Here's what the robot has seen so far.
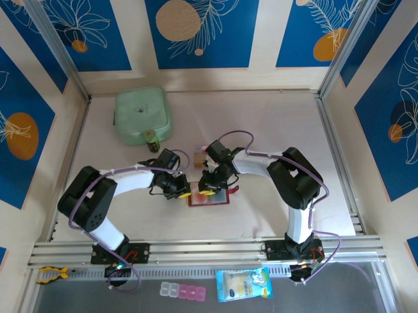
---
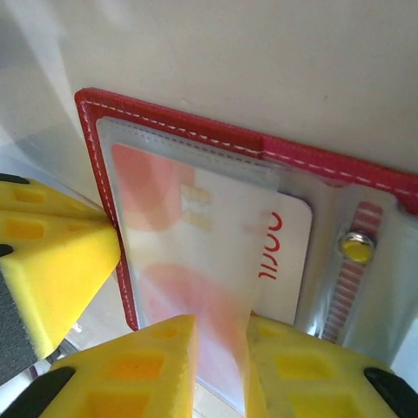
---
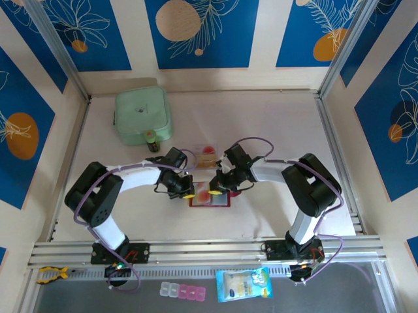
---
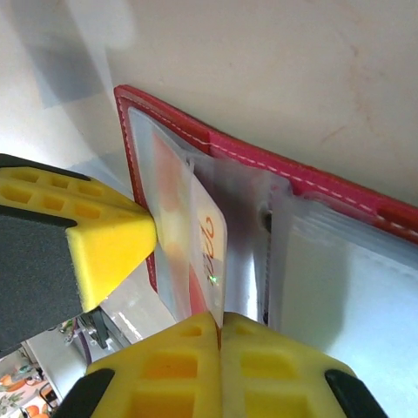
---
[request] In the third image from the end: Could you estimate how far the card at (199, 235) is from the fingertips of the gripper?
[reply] ~2.7 centimeters
